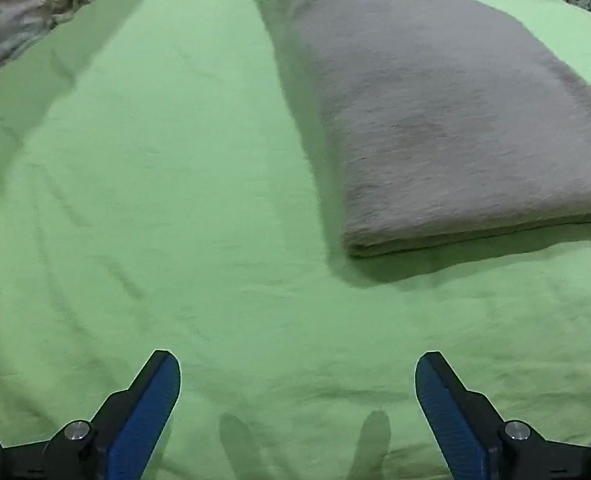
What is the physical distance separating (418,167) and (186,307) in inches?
4.85

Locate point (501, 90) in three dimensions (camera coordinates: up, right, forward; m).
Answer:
(0.093, 0.124, 0.184)

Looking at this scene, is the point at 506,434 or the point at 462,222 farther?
the point at 462,222

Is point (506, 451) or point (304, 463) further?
point (304, 463)

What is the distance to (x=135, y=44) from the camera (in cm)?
29.1

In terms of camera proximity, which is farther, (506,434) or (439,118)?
(439,118)

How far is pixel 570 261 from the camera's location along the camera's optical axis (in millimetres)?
173

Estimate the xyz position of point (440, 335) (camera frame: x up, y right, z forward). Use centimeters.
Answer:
(-4.3, 6.6, 15.2)

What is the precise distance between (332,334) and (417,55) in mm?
157

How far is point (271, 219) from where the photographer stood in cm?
18.3

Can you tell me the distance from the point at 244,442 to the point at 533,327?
0.149m

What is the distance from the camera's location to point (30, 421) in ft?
0.390

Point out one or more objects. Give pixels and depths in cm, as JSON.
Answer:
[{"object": "green sheet", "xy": [126, 215], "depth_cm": 18.1}, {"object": "grey-beige garment", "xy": [441, 109], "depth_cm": 16.9}]

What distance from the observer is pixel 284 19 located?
0.309 metres

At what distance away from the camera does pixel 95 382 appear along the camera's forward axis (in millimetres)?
134

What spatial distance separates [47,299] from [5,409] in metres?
0.062

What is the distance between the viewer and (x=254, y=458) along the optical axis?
0.422ft

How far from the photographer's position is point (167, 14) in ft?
1.064
